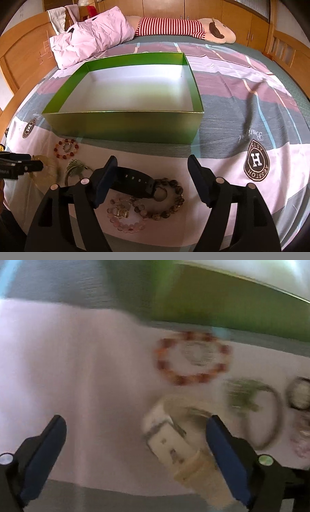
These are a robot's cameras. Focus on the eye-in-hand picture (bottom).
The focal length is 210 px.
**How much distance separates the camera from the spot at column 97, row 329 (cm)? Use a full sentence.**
The spot at column 97, row 329 has a depth from the camera of 15.5 centimeters.

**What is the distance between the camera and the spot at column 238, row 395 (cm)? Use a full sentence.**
The camera is separated from the spot at column 238, row 395 by 18.3 centimeters.

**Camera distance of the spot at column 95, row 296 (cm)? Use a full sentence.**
The distance between the camera and the spot at column 95, row 296 comes out to 15.8 centimeters.

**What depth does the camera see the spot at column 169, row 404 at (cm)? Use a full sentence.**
Measured from the camera, the spot at column 169, row 404 is 16.0 centimeters away.

